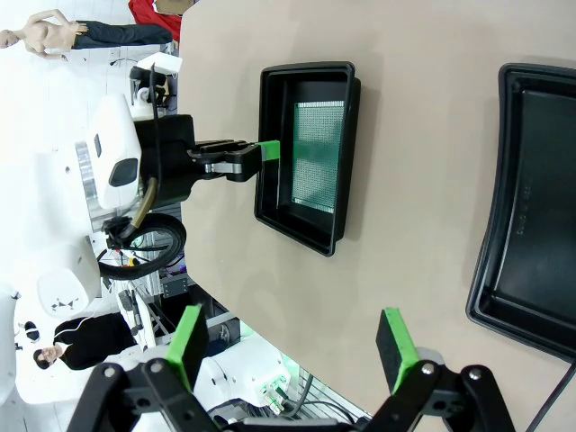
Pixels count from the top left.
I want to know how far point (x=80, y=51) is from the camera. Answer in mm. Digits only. 2284
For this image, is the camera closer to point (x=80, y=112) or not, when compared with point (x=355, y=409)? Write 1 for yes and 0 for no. 0
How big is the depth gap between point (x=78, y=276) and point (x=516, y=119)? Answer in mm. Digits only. 32
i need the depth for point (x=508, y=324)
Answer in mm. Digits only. 191
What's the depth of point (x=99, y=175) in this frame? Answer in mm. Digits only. 211
